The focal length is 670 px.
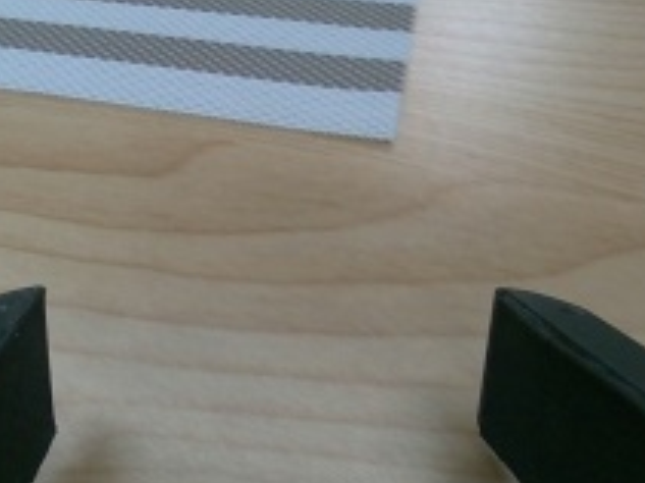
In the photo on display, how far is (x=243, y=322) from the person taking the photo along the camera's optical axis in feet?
0.398

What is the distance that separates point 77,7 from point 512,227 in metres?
0.123

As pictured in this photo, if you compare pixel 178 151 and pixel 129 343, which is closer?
pixel 129 343

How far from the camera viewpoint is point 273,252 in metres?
0.131

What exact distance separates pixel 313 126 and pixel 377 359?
0.189ft

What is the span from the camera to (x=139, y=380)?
11.3 cm

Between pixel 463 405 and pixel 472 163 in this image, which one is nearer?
pixel 463 405

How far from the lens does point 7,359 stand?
74 millimetres

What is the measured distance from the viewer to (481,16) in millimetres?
177

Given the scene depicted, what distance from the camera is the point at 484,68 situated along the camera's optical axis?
0.166 metres

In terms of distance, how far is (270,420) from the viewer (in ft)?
0.363

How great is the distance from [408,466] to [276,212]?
5.6cm

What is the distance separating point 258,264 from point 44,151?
0.189ft

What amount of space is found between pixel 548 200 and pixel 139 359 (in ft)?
0.287

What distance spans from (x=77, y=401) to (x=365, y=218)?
66 millimetres

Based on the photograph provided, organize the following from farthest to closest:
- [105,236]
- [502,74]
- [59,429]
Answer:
[502,74]
[105,236]
[59,429]

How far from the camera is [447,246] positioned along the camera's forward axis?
0.135 meters

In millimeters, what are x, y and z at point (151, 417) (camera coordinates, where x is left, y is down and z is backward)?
(29, 30, -109)

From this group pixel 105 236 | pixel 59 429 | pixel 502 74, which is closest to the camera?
pixel 59 429

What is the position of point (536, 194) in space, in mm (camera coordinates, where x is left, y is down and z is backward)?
(-42, -9, -144)

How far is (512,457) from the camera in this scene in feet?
0.339

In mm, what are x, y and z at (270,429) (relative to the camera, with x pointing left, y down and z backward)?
(9, 32, -110)

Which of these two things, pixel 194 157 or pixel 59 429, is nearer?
pixel 59 429
